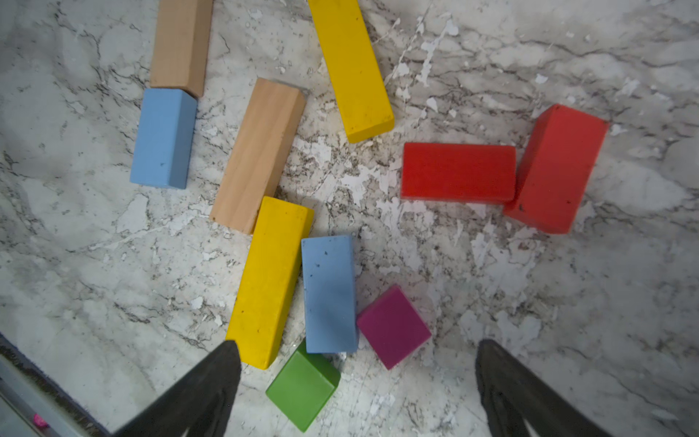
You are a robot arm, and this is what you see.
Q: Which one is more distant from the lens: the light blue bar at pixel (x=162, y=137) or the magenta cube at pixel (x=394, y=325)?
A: the light blue bar
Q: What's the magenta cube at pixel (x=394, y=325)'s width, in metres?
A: 0.031 metres
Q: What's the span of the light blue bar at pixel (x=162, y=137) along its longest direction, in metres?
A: 0.063 metres
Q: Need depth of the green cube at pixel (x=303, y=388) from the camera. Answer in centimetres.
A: 13.6 centimetres
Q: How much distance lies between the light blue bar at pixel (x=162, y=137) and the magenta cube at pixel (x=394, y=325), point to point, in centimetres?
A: 18.1 centimetres
